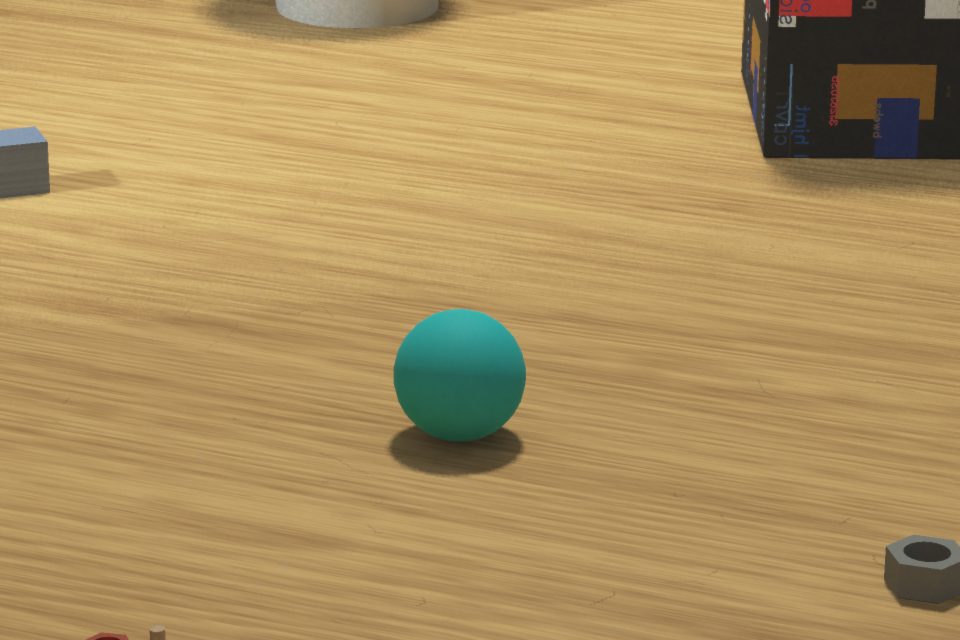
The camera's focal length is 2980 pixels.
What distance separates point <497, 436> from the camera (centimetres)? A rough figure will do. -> 74 centimetres
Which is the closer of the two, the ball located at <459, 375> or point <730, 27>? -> The ball located at <459, 375>
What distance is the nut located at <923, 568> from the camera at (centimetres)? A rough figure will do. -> 65 centimetres
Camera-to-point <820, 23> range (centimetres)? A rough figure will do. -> 93 centimetres
